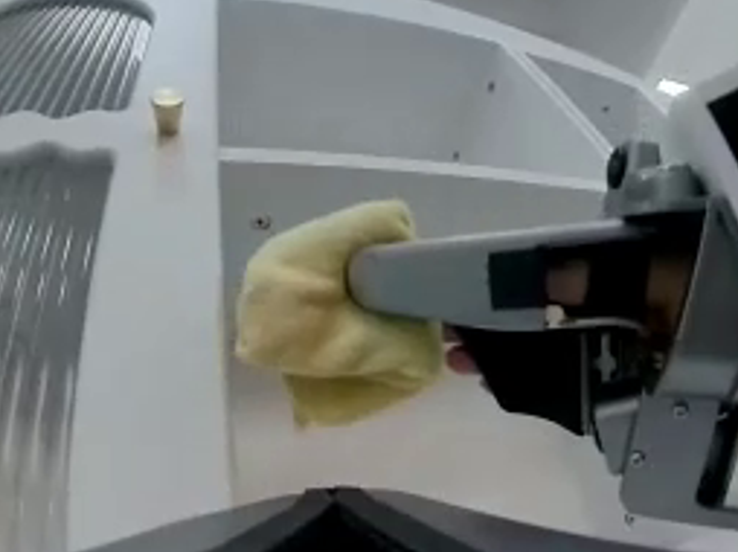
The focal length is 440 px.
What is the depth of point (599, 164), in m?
0.411
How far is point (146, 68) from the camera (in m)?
0.298
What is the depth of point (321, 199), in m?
0.311
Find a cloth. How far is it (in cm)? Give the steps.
Pixel: (332, 309)
Opposite edges: (308, 221), (357, 419)
Span in pixels = sqrt((357 - 308)^2 + (419 - 221)^2) = 204 px
True span ≈ 8.7 cm
Distance from the camera = focal length * true span / span in pixels = 440 * 8.7 / 204 = 18.8 cm
